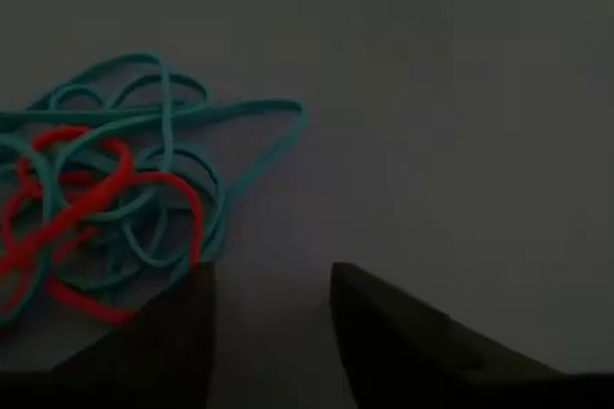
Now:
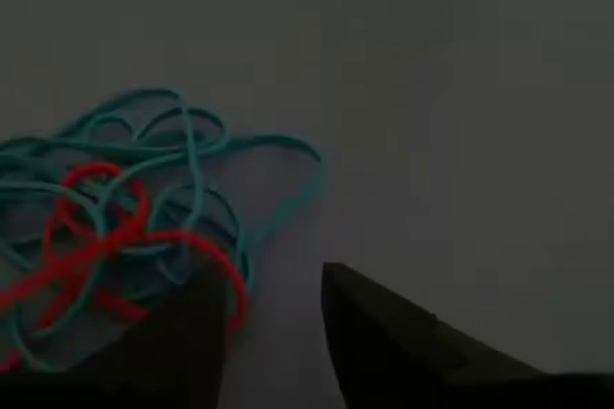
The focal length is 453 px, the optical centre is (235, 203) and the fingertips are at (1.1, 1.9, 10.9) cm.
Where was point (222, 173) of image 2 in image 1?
[205, 143]
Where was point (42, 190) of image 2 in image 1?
[4, 167]
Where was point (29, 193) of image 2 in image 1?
out of view
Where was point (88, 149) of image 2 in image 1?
[56, 120]
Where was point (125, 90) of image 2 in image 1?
[102, 60]
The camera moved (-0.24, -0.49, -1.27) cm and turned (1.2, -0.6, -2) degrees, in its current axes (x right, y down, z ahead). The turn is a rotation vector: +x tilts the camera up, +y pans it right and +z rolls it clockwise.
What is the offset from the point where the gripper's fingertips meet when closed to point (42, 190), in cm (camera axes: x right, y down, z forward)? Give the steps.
Match in image 1: (4, 167)
Lens distortion: small
Corrected for the turn = (4, 167) rotated by (-1.2, 0.6, 2) degrees = (12, 169)
Parallax in x = 12 − 42 = -30 px
Pixels from centre = 12 − 235 = -223 px
Depth = (focal length × move right − pixels from centre × move ahead) ÷ parallax = (453 × (-0.24) − (-223) × (-1.27)) ÷ (-30) = (-108.72 − 283.21) ÷ (-30) = -391.93 ÷ (-30) = 13.1 cm
Right of the camera = (x − centre x) × depth ÷ focal length = (42 − 235) × 13.1 ÷ 453 = -5.6 cm
Down from the camera = (y − centre y) × depth ÷ focal length = (190 − 203) × 13.1 ÷ 453 = -0.4 cm
Offset = (right, down, depth) − fingertips = (-5.6, -0.4, 13.1) − (1.1, 1.9, 10.9) = (-6.7, -2.3, 2.2) cm
Between the fingers? no
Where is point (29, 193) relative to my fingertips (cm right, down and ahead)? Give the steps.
Match in image 1: out of view, so can't triangulate
Depth by eye ≈ 13.6 cm
Right of the camera = (x − centre x) × depth ÷ focal length = (29 − 235) × 13.6 ÷ 453 = -6.2 cm
Down from the camera = (y − centre y) × depth ÷ focal length = (193 − 203) × 13.6 ÷ 453 = -0.3 cm
Offset = (right, down, depth) − fingertips = (-6.2, -0.3, 13.6) − (1.1, 1.9, 10.9) = (-7.3, -2.2, 2.7) cm
Between the fingers? no
